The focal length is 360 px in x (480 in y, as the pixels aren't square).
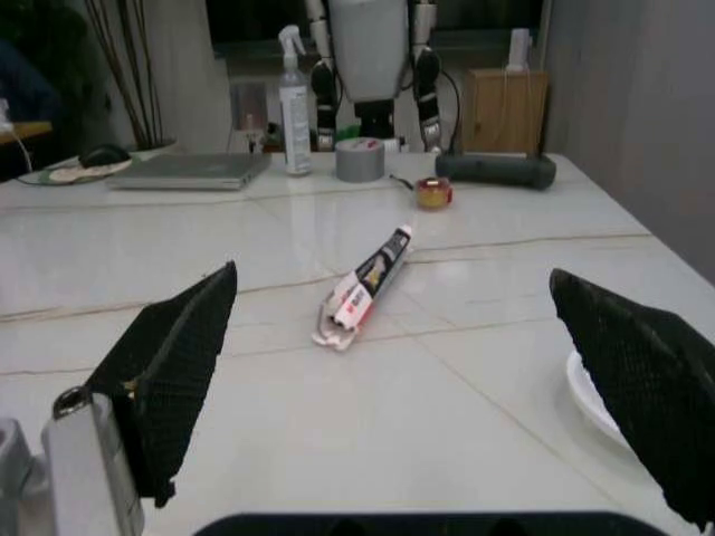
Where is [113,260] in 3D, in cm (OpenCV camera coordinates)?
(-34.3, -0.7, 51.4)

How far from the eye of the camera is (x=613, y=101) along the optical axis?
99.0 centimetres

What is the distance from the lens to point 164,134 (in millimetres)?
2703

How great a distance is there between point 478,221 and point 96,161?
36.50 inches

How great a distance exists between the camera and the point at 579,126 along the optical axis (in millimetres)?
1191

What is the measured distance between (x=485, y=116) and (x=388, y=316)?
194.1 centimetres

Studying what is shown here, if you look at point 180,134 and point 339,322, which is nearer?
point 339,322

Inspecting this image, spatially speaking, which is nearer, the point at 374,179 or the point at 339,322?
the point at 339,322

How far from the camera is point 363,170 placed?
72.4cm

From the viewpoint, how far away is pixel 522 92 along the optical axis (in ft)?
6.57

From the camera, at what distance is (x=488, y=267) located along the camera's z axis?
459 mm

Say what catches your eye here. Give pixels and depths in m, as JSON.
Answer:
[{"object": "squeezed tube", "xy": [363, 288], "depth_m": 0.385}]

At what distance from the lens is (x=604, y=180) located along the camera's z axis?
103.7 centimetres

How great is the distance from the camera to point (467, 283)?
0.43 m

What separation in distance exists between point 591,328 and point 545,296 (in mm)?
345

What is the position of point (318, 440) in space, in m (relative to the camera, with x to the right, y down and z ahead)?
(-0.026, 0.098, 0.274)

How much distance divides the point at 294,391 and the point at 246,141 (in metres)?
2.54

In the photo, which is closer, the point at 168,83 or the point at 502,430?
the point at 502,430
